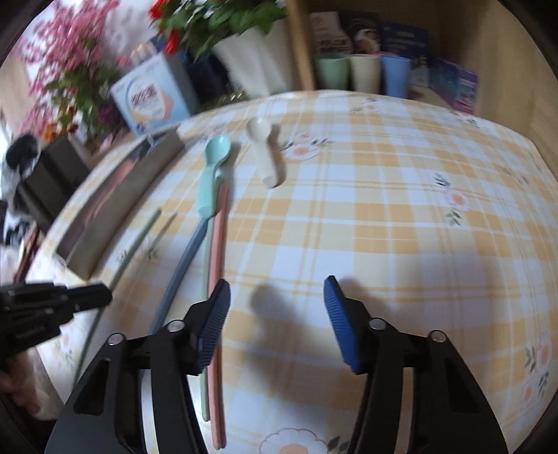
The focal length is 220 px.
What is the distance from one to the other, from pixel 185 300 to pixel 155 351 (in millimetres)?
95

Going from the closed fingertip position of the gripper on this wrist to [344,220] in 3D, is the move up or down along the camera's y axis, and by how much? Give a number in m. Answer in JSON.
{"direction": "up", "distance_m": 0.045}

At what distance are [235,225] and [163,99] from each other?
571 mm

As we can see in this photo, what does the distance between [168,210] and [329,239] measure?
0.178 meters

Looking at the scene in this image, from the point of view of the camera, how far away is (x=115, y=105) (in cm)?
68.8

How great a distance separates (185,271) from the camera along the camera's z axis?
0.165 metres

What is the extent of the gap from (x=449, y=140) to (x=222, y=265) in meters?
0.322

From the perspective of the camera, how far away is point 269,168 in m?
0.203

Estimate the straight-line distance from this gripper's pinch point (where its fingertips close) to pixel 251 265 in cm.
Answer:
3.6

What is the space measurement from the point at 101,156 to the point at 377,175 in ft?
3.611

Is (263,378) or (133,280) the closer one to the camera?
(263,378)

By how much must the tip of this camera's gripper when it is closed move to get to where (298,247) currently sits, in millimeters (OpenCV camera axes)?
(16, -25, 28)

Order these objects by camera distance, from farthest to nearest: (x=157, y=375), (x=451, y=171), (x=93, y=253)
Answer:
1. (x=93, y=253)
2. (x=451, y=171)
3. (x=157, y=375)

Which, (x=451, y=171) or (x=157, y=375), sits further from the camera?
(x=451, y=171)

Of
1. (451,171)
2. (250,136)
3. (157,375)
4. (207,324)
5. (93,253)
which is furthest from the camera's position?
(250,136)

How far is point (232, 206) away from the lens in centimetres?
20.2

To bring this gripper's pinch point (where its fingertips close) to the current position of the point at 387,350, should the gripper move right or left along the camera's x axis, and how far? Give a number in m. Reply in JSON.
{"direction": "right", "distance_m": 0.038}

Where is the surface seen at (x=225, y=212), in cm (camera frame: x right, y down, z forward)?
(-4.7, -1.8, 19.8)

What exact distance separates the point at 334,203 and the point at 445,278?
0.109 m

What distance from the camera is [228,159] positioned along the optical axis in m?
0.262

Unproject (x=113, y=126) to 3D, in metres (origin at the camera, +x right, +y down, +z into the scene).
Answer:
(-0.812, -0.531, 0.758)

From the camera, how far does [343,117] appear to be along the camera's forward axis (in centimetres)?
27.7

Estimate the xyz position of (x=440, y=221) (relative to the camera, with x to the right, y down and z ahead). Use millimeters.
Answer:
(137, -8, 139)

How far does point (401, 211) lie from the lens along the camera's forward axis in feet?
0.510

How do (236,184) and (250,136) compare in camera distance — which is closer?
(236,184)

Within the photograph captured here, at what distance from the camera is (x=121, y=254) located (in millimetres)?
200

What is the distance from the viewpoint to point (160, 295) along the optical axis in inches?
6.13
